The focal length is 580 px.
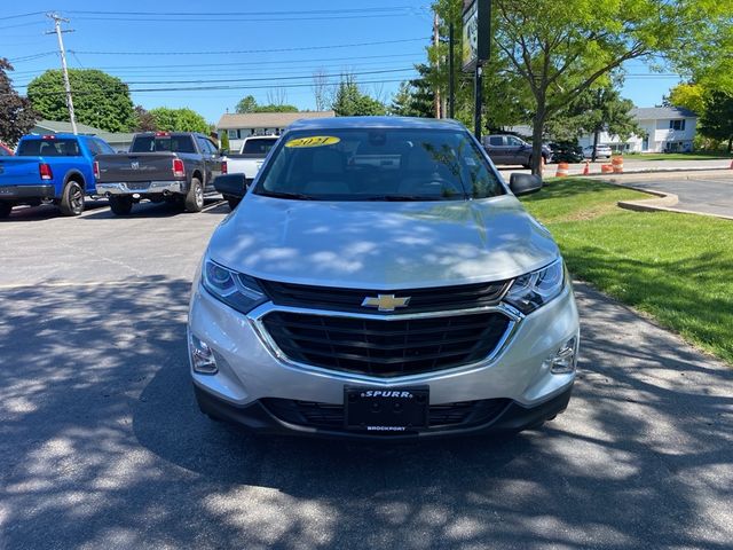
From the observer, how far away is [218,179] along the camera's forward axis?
4711 millimetres

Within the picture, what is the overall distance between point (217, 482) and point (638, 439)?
7.59 feet

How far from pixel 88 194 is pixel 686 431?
50.8ft

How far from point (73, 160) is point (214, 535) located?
1438cm

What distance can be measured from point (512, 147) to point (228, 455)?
1152 inches

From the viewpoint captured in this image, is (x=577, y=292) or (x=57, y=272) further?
(x=57, y=272)

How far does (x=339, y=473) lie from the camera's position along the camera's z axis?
296 centimetres

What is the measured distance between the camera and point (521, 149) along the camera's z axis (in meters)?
29.9

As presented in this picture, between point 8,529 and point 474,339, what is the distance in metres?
2.23

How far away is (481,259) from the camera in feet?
9.14

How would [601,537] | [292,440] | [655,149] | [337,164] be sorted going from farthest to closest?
[655,149], [337,164], [292,440], [601,537]

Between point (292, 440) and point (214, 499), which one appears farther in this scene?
point (292, 440)

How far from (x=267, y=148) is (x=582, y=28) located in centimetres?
837

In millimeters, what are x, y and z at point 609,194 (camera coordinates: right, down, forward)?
(5507, -1827, 13078)

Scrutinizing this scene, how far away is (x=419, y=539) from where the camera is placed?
2480mm

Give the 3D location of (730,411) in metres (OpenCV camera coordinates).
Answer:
(2.24, 0.84, 3.56)

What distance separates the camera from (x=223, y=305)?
276cm

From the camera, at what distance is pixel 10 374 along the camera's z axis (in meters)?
4.28

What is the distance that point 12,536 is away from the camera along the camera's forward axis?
250 cm

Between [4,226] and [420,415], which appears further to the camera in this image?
[4,226]

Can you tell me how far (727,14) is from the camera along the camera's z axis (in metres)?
12.4

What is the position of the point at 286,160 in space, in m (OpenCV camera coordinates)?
(-0.60, -0.86, 4.35)

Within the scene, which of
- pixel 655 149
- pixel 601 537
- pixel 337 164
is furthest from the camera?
pixel 655 149
